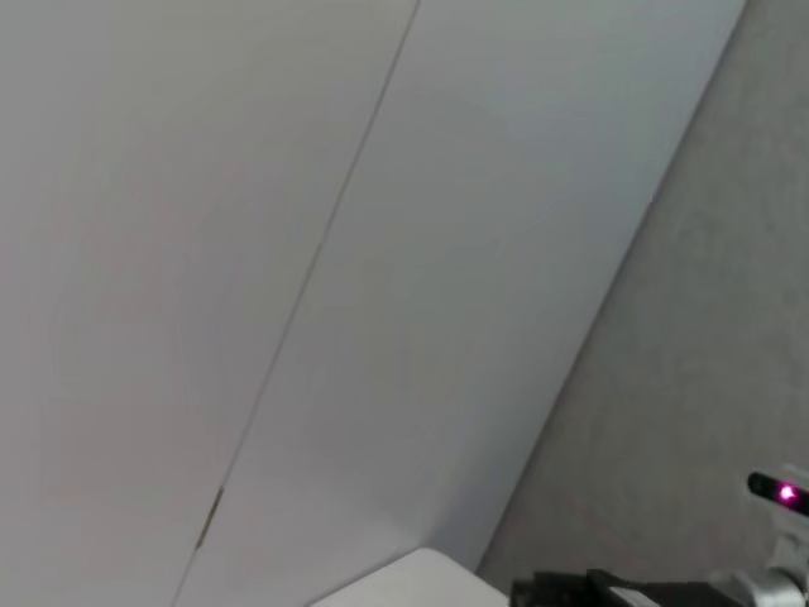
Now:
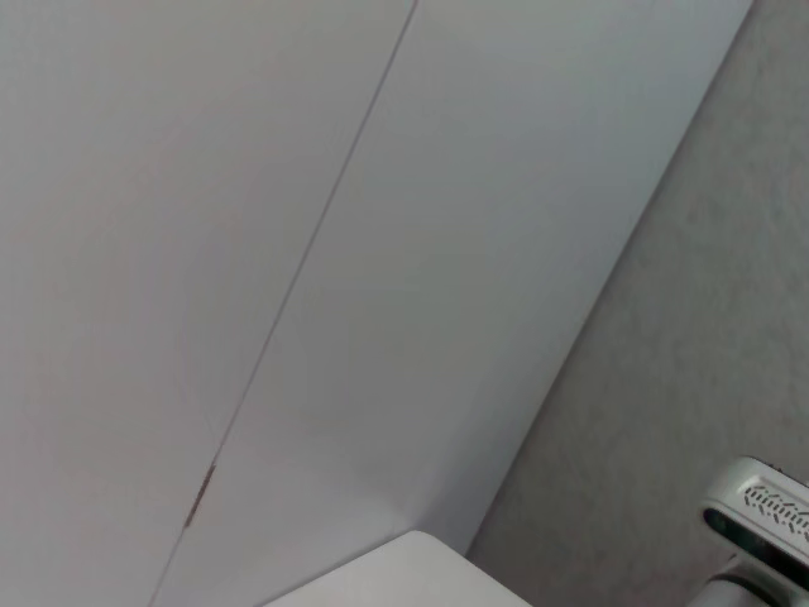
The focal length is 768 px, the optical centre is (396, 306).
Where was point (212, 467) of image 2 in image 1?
[222, 489]
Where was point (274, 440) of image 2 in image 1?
[281, 461]
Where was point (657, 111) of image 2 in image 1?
[651, 129]
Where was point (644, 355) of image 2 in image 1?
[646, 369]
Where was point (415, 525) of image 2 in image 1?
[422, 542]
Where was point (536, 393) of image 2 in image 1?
[540, 409]
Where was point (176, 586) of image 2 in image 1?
[188, 606]
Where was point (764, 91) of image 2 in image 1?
[757, 106]
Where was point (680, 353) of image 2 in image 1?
[682, 366]
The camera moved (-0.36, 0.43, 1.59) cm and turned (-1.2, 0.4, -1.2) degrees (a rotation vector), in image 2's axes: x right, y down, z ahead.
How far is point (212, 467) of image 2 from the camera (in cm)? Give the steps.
Match in image 1: (222, 489)
Lens distortion: small
Without the rotation = (222, 489) rotated by (1.2, -0.4, 1.2) degrees = (214, 469)
Shift in x = 214 - 212 = 2 px, too small to triangulate
Depth by eye ≈ 50.6 cm
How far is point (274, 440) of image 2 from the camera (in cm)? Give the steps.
Match in image 1: (281, 461)
Lens distortion: small
Without the rotation = (281, 461) rotated by (1.2, -0.4, 1.2) degrees = (273, 442)
Shift in y = 442 - 440 = 2 px, too small to triangulate
Depth by eye ≈ 55.8 cm
